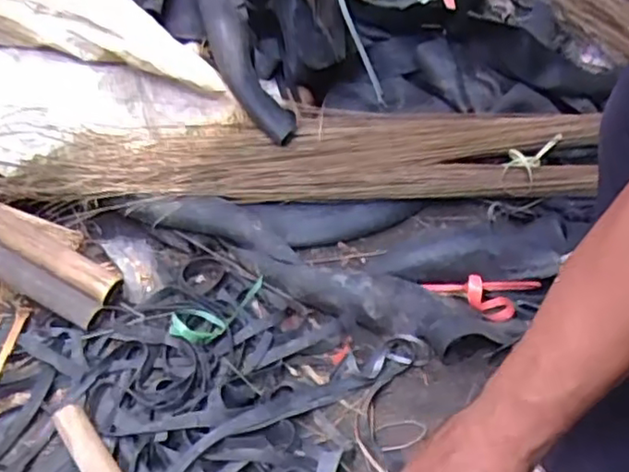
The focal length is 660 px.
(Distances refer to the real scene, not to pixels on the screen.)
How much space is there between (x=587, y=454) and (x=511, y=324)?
1.123ft

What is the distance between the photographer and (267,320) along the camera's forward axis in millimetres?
788

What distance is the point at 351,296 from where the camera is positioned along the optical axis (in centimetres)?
82.0

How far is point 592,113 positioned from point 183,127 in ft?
2.10

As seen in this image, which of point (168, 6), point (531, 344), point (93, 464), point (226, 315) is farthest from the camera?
point (168, 6)

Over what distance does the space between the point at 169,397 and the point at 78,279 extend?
224 mm

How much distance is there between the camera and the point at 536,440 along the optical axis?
0.41 m

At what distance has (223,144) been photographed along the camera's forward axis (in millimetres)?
980

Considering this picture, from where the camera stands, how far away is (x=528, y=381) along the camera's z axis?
0.42 metres

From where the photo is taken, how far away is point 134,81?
1006 millimetres

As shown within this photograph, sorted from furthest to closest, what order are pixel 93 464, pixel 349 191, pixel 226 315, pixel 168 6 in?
pixel 168 6
pixel 349 191
pixel 226 315
pixel 93 464

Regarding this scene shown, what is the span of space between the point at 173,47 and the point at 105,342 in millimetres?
473

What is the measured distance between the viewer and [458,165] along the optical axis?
0.97m

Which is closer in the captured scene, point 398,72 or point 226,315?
point 226,315

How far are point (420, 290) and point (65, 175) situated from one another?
51.5 centimetres

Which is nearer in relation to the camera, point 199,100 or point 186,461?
point 186,461

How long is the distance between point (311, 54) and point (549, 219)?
433 millimetres

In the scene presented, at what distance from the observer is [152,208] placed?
36.41 inches

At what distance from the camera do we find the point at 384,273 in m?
0.86

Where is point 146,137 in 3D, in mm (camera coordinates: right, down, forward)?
(-248, -146, 983)

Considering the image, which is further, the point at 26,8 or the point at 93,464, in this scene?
the point at 26,8

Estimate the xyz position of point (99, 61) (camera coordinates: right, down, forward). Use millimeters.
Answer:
(-322, -261, 996)

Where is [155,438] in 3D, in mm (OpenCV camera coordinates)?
(-155, 198, 659)
